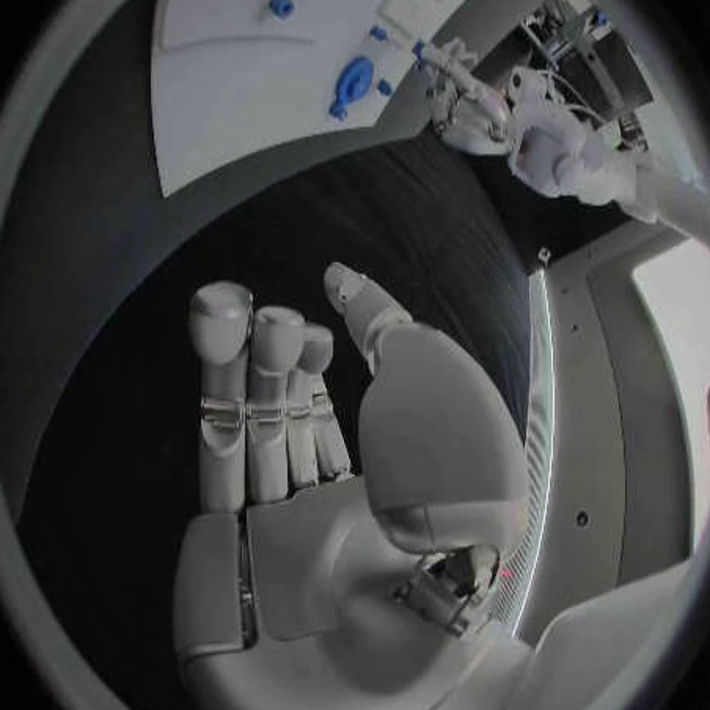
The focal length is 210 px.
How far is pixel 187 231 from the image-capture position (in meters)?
0.183

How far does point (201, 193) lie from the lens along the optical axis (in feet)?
0.544

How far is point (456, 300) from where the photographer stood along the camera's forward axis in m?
1.133

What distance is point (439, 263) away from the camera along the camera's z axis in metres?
1.095

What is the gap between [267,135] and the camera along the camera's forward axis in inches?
6.88

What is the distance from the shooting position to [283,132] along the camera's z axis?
7.45 inches

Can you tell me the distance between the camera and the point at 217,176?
0.169m

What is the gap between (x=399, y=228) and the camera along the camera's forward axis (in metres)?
0.960
